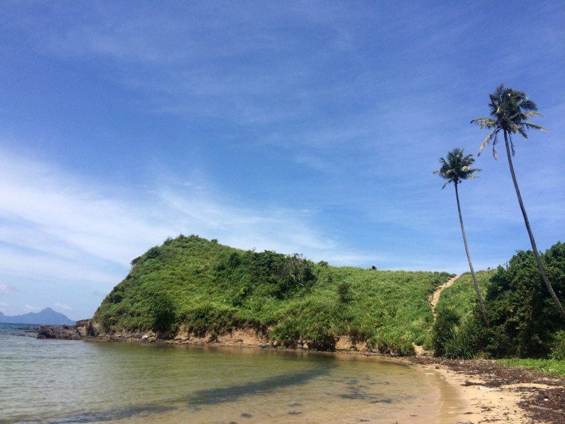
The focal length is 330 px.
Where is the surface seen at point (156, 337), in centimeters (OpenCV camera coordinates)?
(-1657, 1645, 4291)

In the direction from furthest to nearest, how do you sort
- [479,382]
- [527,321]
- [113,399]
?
1. [527,321]
2. [479,382]
3. [113,399]

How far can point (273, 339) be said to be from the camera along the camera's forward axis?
37875 mm

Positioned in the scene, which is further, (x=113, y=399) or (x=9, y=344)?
(x=9, y=344)

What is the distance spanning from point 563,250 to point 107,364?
31.9m

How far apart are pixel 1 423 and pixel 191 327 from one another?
1351 inches

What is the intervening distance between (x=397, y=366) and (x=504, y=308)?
8850mm

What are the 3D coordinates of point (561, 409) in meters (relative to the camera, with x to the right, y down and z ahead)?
(7.99, 5.65, 9.38)

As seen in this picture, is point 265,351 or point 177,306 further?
point 177,306

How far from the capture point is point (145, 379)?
17.2 meters

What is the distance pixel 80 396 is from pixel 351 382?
1247 centimetres

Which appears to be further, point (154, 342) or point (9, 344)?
point (154, 342)

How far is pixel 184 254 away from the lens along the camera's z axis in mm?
60594

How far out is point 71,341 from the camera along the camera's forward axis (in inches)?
1690

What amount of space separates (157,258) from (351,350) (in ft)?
131

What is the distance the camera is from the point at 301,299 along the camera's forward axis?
4306cm

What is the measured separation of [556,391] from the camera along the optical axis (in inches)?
455

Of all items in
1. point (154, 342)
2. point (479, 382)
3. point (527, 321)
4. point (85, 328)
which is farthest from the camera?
point (85, 328)

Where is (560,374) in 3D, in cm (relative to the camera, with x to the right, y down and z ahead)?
(1265, 740, 1491)

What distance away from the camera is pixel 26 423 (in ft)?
32.0

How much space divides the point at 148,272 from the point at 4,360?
3304 centimetres

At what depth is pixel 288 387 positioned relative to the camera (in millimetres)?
15766

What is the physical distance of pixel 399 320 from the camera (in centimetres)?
3416
